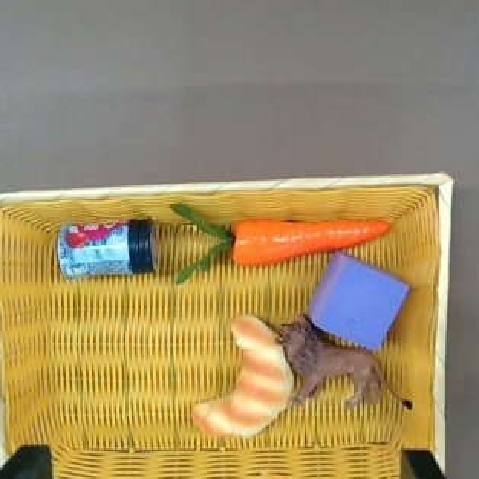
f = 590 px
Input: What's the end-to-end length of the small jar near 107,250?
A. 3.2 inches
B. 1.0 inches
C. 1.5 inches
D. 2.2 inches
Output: A
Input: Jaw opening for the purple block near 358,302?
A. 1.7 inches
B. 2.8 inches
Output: B
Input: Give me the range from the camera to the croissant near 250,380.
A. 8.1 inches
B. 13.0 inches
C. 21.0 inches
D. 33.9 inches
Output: C
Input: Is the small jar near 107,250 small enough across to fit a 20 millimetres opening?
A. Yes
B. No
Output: B
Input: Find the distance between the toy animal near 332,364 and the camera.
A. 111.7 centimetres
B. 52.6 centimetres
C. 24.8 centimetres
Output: B
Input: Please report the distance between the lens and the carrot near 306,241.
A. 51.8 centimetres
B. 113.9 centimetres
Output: A
